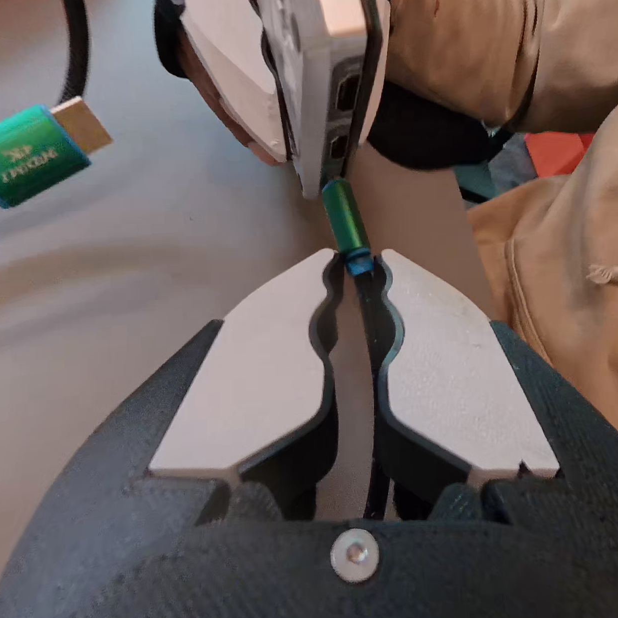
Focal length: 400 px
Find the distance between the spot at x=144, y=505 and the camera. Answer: Maybe 2.5 in.
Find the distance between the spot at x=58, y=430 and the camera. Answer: Maybe 6.3 in.
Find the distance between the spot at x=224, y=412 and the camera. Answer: Maybe 3.0 in.
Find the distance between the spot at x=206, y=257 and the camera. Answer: Maybe 8.3 in.
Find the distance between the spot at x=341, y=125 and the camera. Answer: Maybe 4.2 in.
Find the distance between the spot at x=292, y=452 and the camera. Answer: Maybe 2.8 in.
